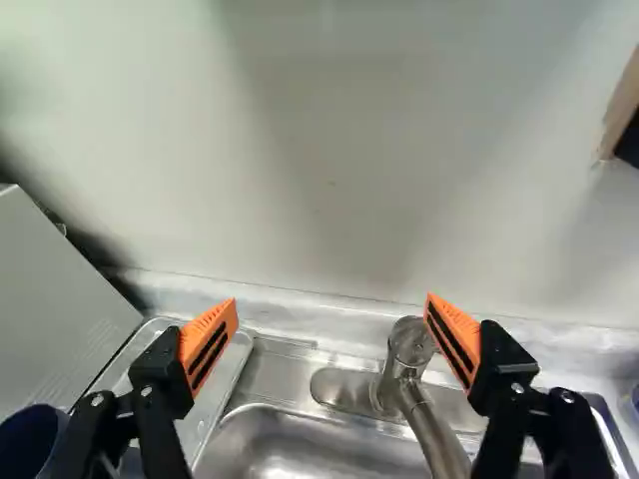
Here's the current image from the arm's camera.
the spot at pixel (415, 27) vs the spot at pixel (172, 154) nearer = The spot at pixel (415, 27)
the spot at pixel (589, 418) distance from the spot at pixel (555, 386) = 15.6 inches
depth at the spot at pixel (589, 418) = 3.5 inches
